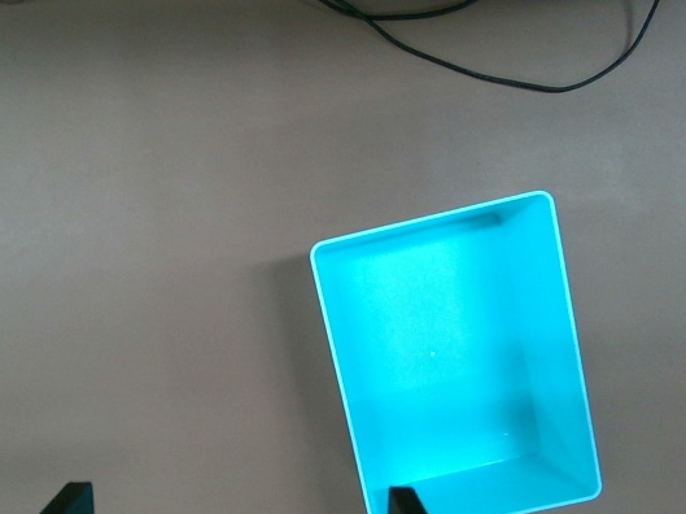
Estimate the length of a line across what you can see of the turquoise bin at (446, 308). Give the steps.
Actual size ≈ 25.4 cm
Edge pixels: (341, 394), (577, 342)
Size in the image = √((577 - 341)² + (394 - 342)²) = 242 px
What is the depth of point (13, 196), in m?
0.58
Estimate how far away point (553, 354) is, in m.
0.54
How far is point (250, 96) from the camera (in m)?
0.56
